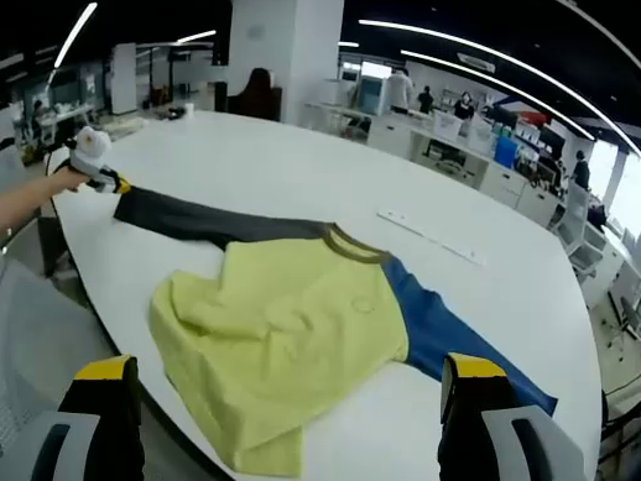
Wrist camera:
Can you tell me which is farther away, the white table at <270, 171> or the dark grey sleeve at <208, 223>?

That would be the white table.

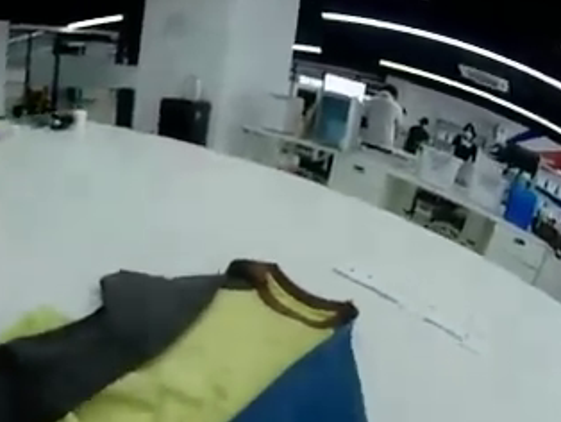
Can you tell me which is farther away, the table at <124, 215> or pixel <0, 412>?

That would be the table at <124, 215>.

